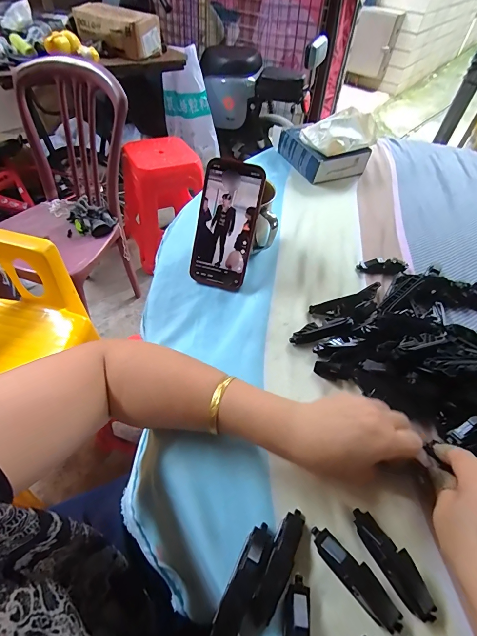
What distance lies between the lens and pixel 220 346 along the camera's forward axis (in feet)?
1.30

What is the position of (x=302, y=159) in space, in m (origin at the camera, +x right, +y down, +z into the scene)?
(0.133, -0.329, 0.676)

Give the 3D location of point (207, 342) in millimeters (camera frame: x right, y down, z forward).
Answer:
(-39, 30, 400)

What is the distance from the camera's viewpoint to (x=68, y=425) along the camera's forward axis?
0.901ft

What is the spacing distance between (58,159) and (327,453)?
224.7 centimetres

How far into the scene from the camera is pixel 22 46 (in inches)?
52.54

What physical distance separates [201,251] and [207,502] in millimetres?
303

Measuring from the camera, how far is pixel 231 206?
1.404ft

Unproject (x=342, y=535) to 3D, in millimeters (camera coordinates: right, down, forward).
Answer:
(90, 189, 283)

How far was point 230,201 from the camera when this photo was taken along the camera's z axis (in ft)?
1.40

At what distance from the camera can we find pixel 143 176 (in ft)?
4.76

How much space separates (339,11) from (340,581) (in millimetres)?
2957

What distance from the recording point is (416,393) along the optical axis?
34.6 centimetres

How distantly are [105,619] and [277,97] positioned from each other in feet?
8.11

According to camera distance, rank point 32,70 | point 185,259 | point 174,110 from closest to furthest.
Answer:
1. point 185,259
2. point 32,70
3. point 174,110

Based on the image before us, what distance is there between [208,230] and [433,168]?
64.1 cm

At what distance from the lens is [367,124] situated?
2.213 feet

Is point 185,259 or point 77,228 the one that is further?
point 77,228

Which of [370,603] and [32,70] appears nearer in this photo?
[370,603]

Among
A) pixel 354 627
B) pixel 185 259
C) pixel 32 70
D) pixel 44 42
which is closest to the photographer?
pixel 354 627

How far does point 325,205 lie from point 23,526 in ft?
2.07

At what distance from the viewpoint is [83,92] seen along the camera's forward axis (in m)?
1.11

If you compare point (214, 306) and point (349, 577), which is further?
point (214, 306)
